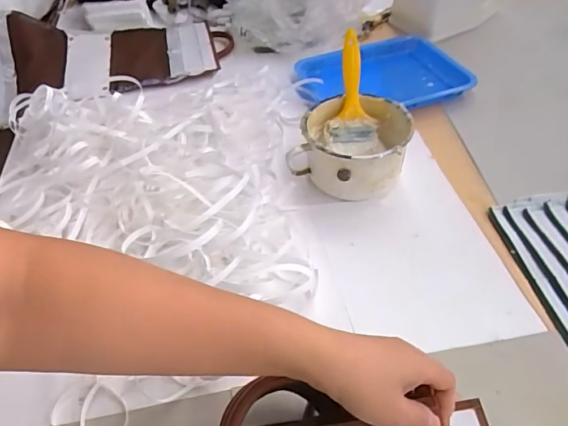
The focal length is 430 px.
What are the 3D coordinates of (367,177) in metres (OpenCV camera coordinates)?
(0.110, -0.047, 0.568)

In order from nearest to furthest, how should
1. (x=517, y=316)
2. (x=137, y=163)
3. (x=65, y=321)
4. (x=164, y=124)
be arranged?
(x=65, y=321) < (x=517, y=316) < (x=137, y=163) < (x=164, y=124)

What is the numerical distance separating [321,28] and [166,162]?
1.501 feet

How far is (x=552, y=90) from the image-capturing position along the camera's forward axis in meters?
0.892

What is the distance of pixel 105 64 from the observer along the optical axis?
1000mm

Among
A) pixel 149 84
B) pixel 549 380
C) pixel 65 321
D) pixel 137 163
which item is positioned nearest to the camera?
pixel 65 321

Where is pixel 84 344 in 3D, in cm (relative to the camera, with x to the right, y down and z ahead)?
(-12.1, 7.9, 26.2)

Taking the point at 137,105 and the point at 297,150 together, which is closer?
the point at 297,150

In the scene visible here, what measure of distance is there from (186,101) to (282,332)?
1.775ft

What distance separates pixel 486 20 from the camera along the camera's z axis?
2.919 feet

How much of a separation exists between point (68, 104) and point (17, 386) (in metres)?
0.467

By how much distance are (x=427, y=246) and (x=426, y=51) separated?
1.522ft

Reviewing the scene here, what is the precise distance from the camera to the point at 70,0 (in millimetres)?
1236

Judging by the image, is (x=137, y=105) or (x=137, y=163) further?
(x=137, y=105)

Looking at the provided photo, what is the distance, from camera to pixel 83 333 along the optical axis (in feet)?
0.845

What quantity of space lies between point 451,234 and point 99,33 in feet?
3.059

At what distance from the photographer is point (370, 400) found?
0.287 metres

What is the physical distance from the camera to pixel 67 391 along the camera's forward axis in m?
0.442

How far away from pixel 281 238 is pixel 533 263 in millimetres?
305

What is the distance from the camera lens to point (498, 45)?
0.871 metres

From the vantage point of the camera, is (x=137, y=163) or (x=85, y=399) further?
(x=137, y=163)

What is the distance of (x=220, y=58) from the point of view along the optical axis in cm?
92.8

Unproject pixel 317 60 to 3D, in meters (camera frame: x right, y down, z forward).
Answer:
(0.064, -0.293, 0.830)
